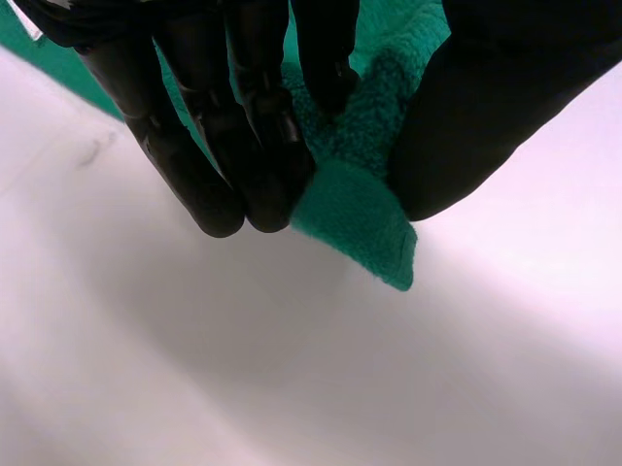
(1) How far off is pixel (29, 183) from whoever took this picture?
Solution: 212 millimetres
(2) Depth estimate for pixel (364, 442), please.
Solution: 168 millimetres
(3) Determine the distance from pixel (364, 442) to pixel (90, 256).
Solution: 162 millimetres
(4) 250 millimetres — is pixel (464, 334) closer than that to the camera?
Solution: Yes
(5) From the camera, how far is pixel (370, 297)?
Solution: 180 millimetres
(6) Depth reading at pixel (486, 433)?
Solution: 166 millimetres
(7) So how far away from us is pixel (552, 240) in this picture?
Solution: 182 millimetres
